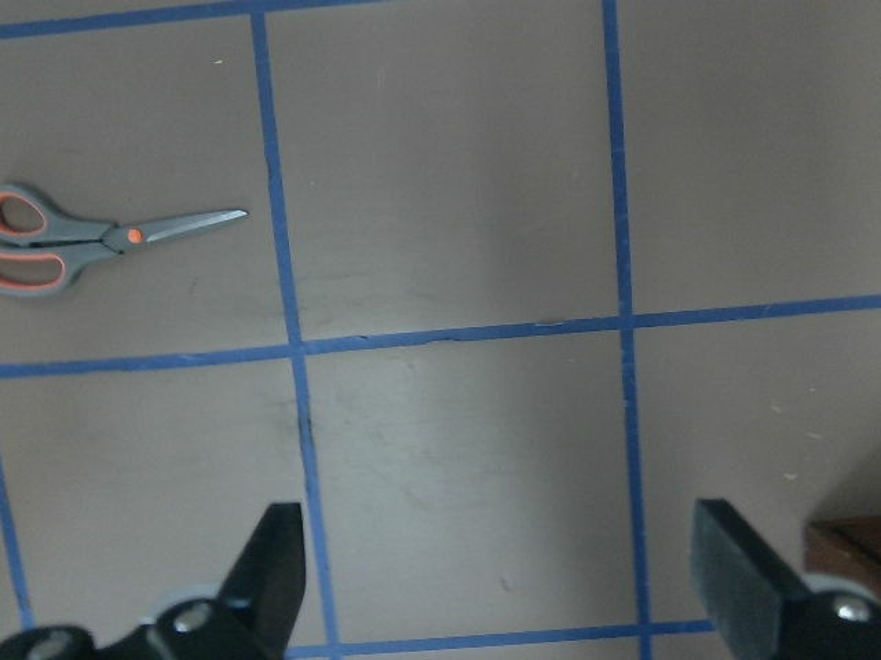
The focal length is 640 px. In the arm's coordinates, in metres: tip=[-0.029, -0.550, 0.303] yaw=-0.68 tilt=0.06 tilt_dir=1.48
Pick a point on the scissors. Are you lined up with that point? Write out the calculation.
Scissors: pixel (44, 257)
Where the gripper would land: (474, 386)
Offset right in the image ≈ -0.300 m
Offset up in the image ≈ 0.094 m
Image right, in the arm's axes = (cos(yaw), sin(yaw)) = (cos(-0.68), sin(-0.68)) = (0.778, -0.629)
Image up, in the arm's axes = (-sin(yaw), cos(yaw)) = (0.629, 0.778)
Move = offset right × image right + offset up × image up = -0.300 × (0.778, -0.629) + 0.094 × (0.629, 0.778) = (-0.174, 0.262) m
New position = tip + move = (-0.029, -0.550) + (-0.174, 0.262) = (-0.203, -0.288) m
Distance to move = √((-0.174)² + 0.262²) = 0.315 m
Lined up (within 0.02 m)? 0.315 ≥ 0.02, so no
